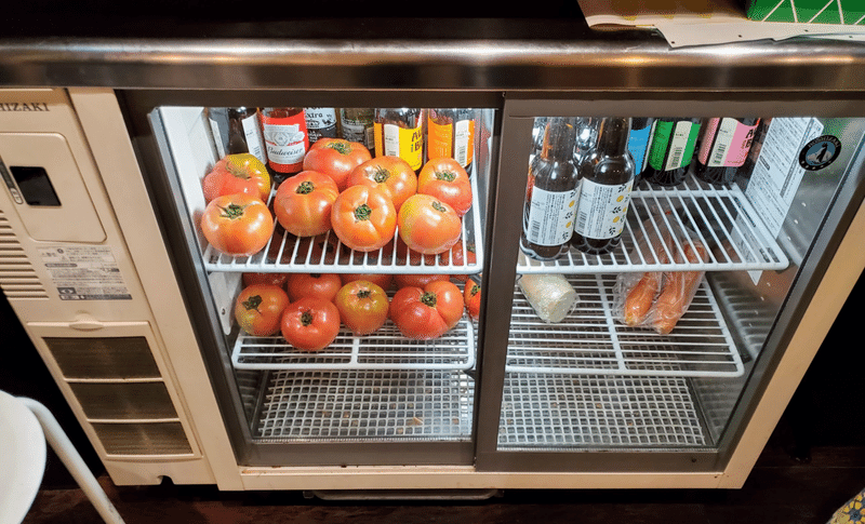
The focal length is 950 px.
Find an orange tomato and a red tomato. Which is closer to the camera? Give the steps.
Orange tomato: at (237, 224), depth ≈ 112.9 cm
Red tomato: at (427, 310), depth ≈ 130.3 cm
Depths: 112.9 < 130.3
Answer: orange tomato
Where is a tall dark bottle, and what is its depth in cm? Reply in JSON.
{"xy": [550, 192], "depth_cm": 114.4}
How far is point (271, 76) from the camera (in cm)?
94.4
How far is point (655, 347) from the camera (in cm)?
142.2
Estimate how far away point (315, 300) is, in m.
1.311
